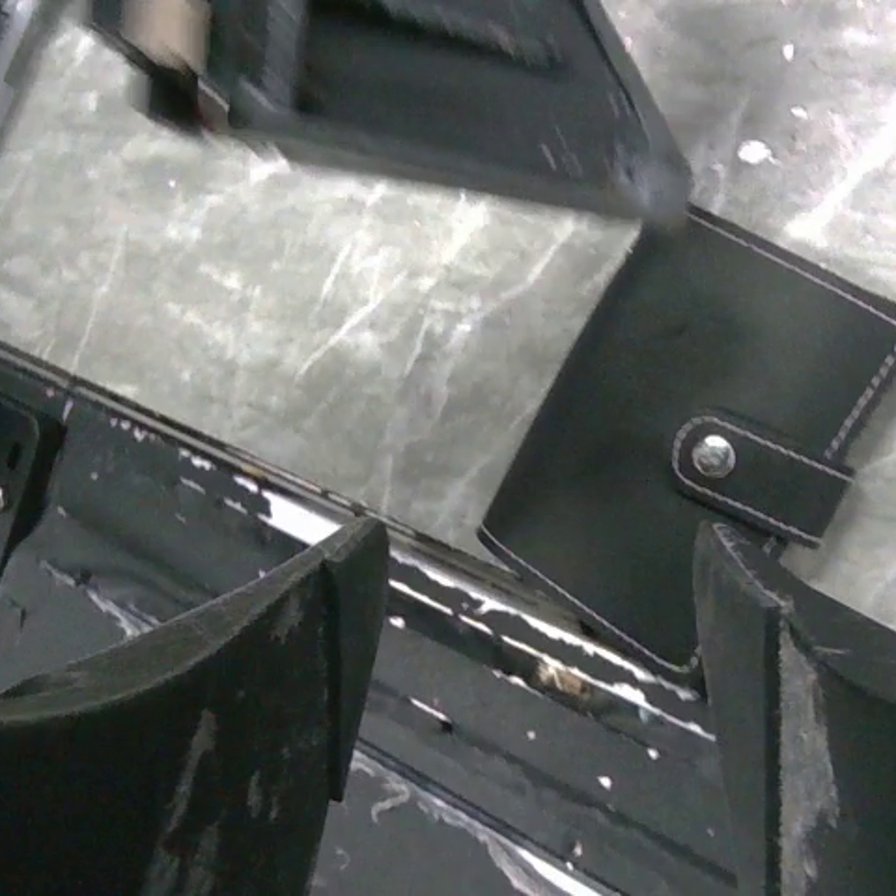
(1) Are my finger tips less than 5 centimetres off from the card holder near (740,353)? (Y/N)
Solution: N
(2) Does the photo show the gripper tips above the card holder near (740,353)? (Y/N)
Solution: N
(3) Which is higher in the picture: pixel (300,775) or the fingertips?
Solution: the fingertips
